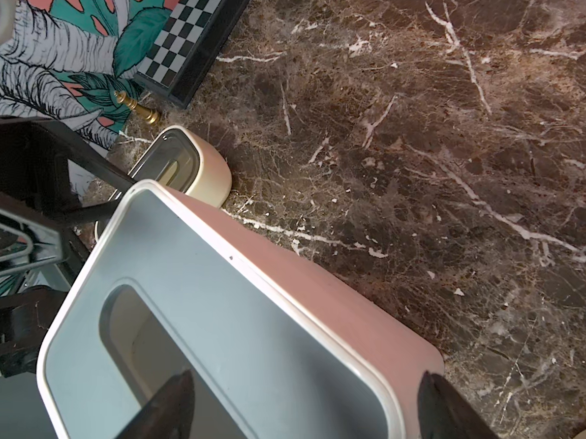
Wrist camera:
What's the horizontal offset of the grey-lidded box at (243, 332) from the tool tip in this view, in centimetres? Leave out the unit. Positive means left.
+2.4
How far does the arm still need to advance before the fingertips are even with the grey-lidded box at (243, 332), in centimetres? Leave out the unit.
3.4
